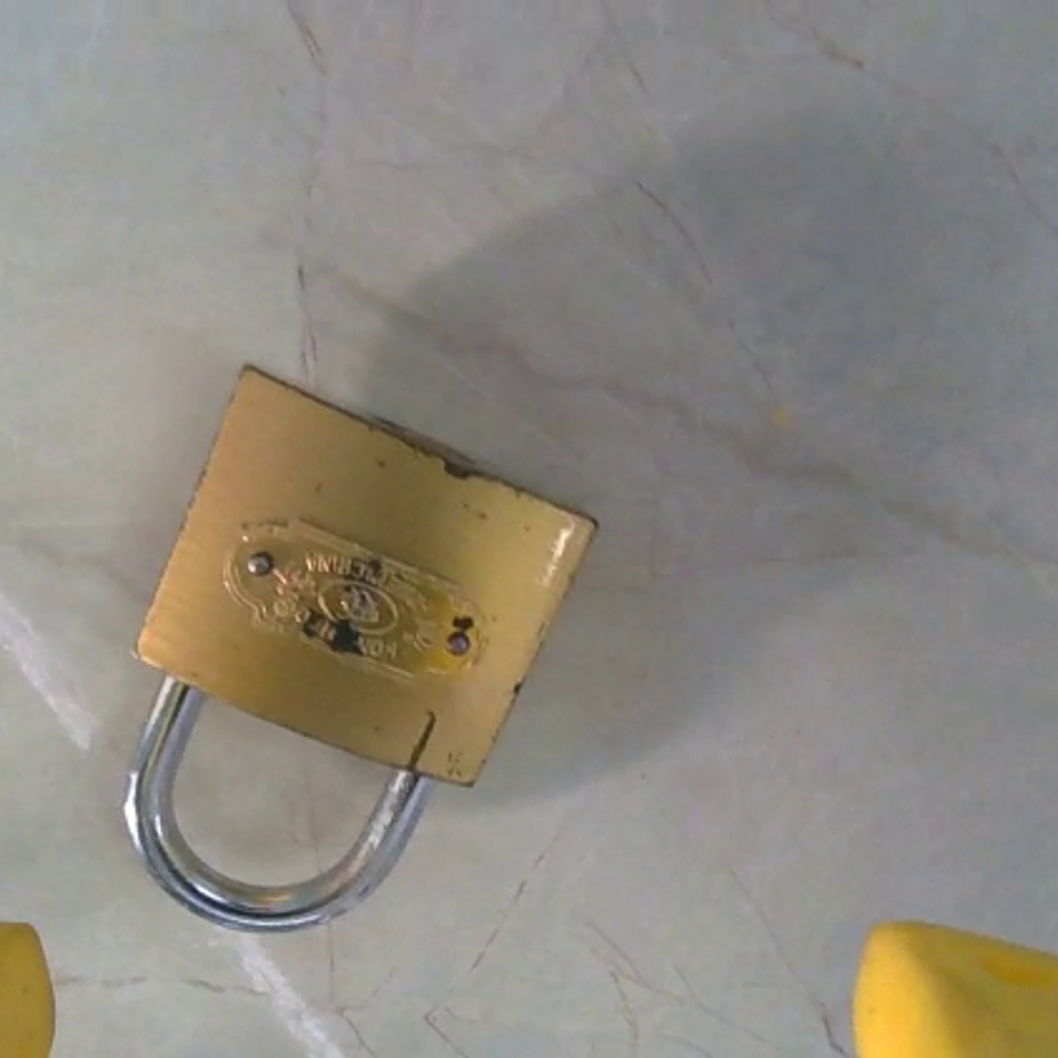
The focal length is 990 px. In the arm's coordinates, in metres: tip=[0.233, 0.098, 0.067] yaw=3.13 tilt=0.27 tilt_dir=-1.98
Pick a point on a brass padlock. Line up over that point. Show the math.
Brass padlock: pixel (362, 590)
Going straight down, the gripper lands at: (412, 779)
Offset right in the picture ≈ -0.006 m
Offset up in the picture ≈ 0.030 m
Picture right, in the arm's axes = (cos(yaw), sin(yaw)) = (cos(3.13), sin(3.13)) = (-1.000, 0.012)
Picture up, in the arm's axes = (-sin(yaw), cos(yaw)) = (-0.012, -1.000)
Move = offset right × picture right + offset up × picture up = -0.006 × (-1.000, 0.012) + 0.030 × (-0.012, -1.000) = (0.006, -0.030) m
Goal = tip + move = (0.233, 0.098) + (0.006, -0.030) = (0.239, 0.068) m
Length of the move = √(0.006² + (-0.030)²) = 0.031 m
Lined up to begin with (within 0.02 m)? 0.031 ≥ 0.02, so no
